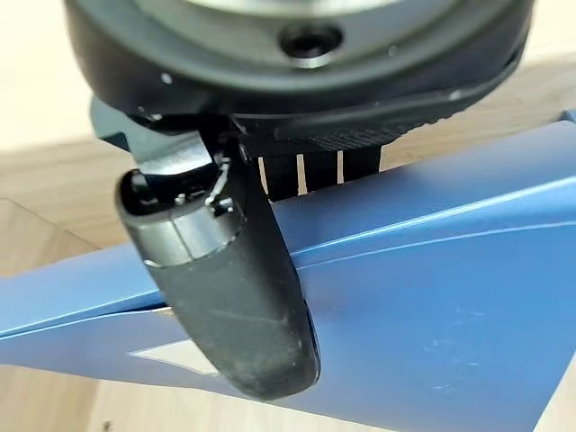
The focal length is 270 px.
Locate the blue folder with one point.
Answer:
(432, 298)

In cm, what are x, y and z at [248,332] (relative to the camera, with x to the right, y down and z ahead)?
(-0.9, 2.6, 6.6)

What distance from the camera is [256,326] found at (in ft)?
0.215

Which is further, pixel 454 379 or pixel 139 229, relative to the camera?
pixel 454 379

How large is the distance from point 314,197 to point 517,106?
154 millimetres

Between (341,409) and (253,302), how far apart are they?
151mm

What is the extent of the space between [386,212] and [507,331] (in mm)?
81

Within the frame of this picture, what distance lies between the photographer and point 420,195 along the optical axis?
0.080 meters

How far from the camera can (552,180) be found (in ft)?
0.227

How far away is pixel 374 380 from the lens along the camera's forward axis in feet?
0.464

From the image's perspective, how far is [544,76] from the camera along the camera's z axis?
14.2 cm

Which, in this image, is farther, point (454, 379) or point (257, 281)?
point (454, 379)

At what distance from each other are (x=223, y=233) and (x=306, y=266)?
40 millimetres

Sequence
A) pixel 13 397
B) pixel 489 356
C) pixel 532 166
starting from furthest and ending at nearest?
1. pixel 13 397
2. pixel 489 356
3. pixel 532 166

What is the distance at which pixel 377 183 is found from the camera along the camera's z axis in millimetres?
90

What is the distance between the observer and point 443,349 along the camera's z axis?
0.120m

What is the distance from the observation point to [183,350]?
0.399 feet

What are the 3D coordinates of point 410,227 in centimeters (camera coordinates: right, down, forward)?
(3.5, 0.0, 7.6)
